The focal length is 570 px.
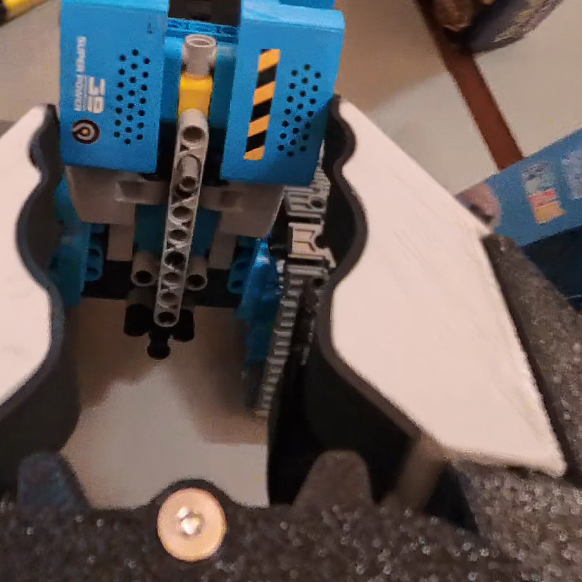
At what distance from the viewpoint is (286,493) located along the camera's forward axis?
0.239 meters

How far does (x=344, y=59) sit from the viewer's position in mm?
312

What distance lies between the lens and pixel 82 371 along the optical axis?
0.238 metres

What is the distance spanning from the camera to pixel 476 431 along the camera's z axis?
72 millimetres
